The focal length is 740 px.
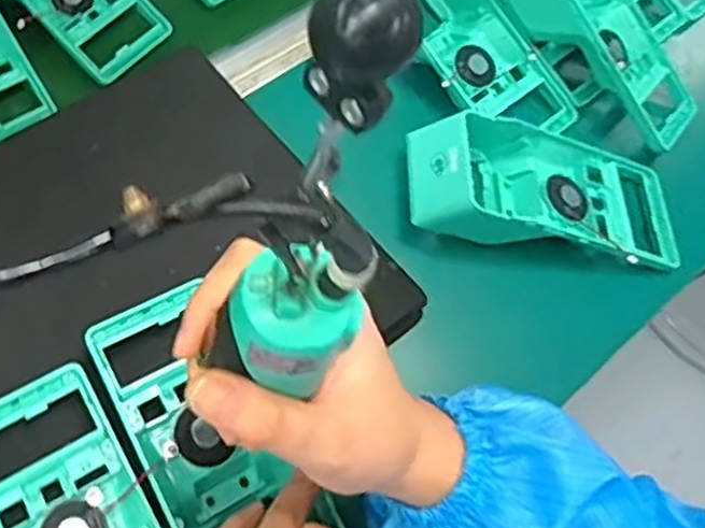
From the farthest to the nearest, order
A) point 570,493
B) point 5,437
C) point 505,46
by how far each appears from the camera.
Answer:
point 505,46, point 5,437, point 570,493

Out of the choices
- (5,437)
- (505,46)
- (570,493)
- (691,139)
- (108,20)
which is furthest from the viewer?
(691,139)

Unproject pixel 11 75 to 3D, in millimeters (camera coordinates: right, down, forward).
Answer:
(-254, -141, 502)

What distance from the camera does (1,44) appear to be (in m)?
0.499

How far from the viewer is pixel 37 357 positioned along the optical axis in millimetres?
424

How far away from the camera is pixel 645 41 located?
0.624 meters

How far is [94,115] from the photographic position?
0.486m

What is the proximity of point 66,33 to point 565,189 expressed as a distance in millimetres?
384

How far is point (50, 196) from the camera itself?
0.469m

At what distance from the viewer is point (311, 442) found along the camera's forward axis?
0.906 ft

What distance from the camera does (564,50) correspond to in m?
0.620

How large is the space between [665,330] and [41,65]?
3.990 feet

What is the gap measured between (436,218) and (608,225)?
12.7 cm

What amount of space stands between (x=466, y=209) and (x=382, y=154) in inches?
3.44

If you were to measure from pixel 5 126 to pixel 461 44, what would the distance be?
1.185ft

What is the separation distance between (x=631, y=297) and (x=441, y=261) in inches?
5.06

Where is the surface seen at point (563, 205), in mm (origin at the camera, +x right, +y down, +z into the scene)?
(139, -44, 555)

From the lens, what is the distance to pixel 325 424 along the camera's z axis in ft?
0.940

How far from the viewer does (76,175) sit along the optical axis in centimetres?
47.8

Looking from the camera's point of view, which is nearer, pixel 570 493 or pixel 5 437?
pixel 570 493

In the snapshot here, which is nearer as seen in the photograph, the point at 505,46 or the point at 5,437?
the point at 5,437

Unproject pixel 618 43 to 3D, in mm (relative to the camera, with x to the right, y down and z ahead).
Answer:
(201, -176, 620)
